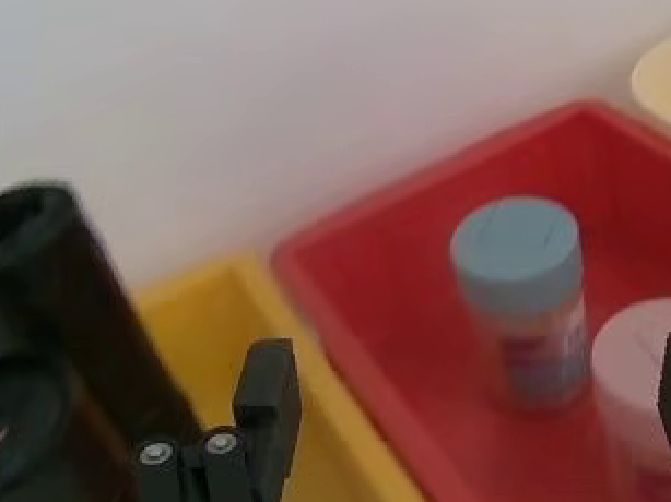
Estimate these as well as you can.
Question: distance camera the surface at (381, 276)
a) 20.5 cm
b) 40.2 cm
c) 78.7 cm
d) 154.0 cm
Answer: b)

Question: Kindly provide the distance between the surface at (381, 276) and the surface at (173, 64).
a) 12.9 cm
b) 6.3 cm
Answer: a)

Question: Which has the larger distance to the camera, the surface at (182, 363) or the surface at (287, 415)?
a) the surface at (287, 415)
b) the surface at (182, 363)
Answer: b)

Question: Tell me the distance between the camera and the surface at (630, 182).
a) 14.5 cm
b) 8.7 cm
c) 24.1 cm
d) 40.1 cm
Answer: d)

